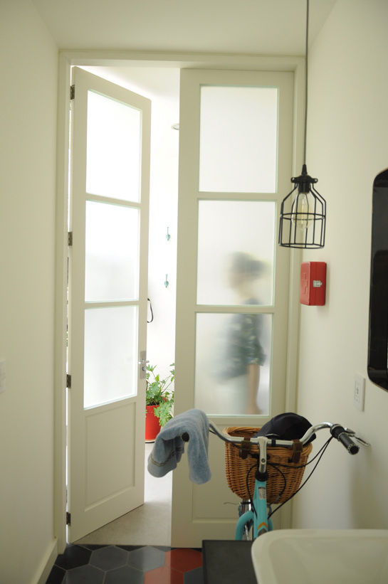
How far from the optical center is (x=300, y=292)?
232 centimetres

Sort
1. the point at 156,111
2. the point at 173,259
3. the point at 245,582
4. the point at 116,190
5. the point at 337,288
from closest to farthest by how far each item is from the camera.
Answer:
the point at 245,582 → the point at 337,288 → the point at 116,190 → the point at 156,111 → the point at 173,259

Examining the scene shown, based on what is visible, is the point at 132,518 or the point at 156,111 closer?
the point at 132,518

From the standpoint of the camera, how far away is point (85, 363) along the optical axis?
2.66 metres

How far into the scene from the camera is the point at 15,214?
181 cm

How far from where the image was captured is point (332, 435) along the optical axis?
1585 millimetres

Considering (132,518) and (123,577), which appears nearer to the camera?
(123,577)

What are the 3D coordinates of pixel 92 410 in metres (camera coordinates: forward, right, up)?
(2.64, -0.57, -0.67)

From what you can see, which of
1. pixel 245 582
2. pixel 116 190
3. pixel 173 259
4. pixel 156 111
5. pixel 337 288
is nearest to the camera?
pixel 245 582

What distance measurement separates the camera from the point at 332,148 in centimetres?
192

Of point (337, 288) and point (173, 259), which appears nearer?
point (337, 288)

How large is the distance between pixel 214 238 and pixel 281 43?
100 cm

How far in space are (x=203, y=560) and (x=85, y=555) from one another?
1.37 m

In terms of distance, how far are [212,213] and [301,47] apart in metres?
0.91

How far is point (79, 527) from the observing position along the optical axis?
103 inches

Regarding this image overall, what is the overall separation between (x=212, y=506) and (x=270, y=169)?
1859mm

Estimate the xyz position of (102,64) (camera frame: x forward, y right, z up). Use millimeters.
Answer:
(2438, -480, 1191)

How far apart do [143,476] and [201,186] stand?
187cm

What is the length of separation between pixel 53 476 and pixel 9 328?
1.04m

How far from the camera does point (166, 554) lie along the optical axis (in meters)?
2.51

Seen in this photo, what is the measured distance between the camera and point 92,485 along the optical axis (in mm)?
2668

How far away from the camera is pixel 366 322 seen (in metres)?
1.53

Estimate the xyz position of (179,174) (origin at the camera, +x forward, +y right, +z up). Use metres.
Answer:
(2.48, -0.08, 0.62)
